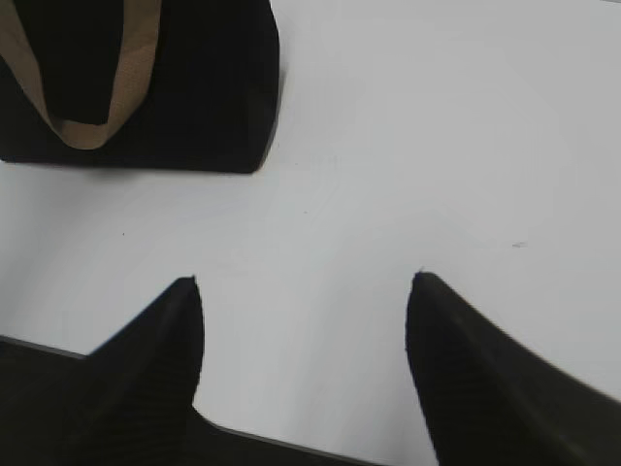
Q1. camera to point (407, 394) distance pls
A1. 313 mm

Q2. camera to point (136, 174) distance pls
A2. 437 mm

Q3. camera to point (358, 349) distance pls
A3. 333 mm

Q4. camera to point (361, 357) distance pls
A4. 329 mm

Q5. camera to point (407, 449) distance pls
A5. 294 mm

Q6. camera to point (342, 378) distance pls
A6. 323 mm

